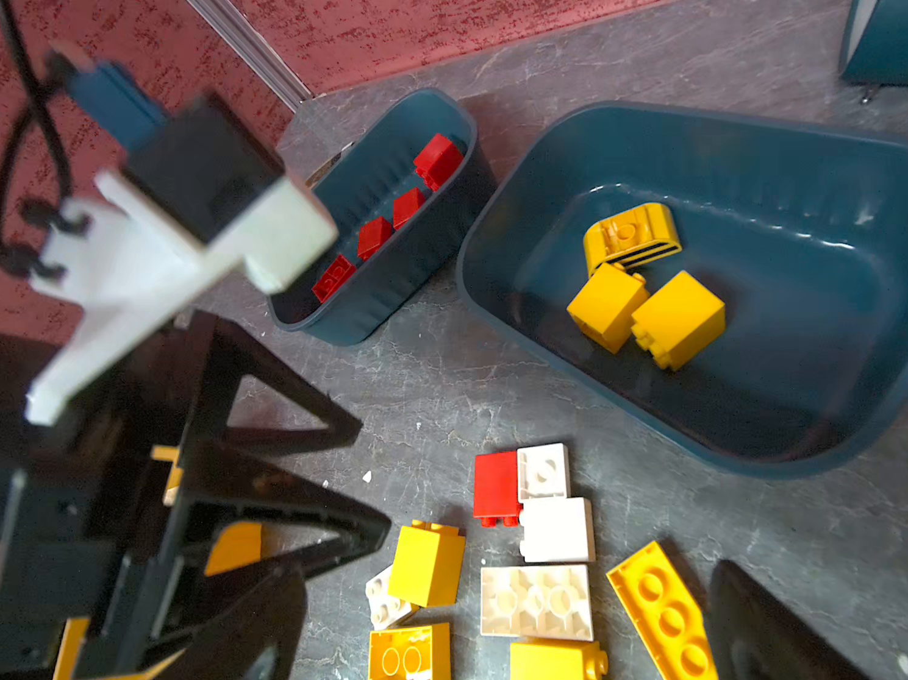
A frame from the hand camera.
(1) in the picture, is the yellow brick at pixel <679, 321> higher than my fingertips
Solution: Yes.
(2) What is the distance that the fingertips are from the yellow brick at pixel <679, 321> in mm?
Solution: 184 mm.
